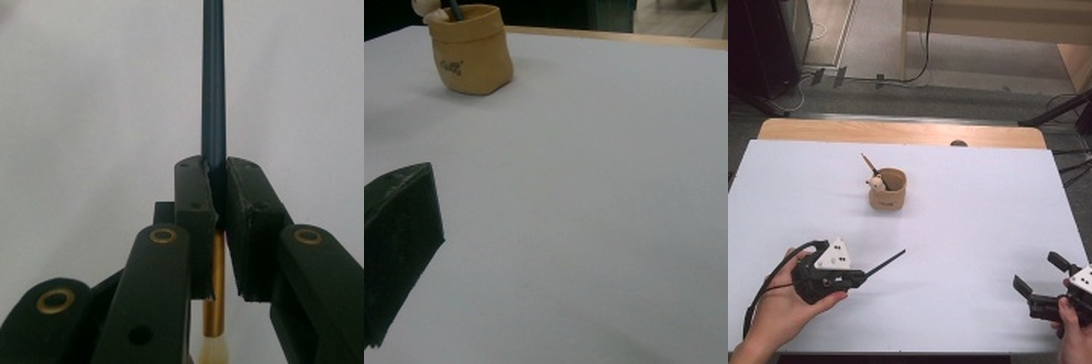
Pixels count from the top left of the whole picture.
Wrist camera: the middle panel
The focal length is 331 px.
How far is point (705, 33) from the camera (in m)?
2.521
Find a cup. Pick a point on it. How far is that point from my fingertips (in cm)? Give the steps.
Where the fingertips would meet: pixel (606, 200), depth ≈ 11.2 cm
Cup: pixel (469, 49), depth ≈ 32.7 cm
Forward = object depth − fingertip depth = 32.7 − 11.2 = 21.5 cm
Right of the fingertips ≈ -12.0 cm
Down from the fingertips ≈ -13.9 cm
Straight-line distance = √(forward² + right² + down²) = √(21.5² + (-12.0)² + (-13.9)²) = 28.3 cm
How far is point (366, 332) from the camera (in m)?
0.062
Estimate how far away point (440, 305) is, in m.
0.168
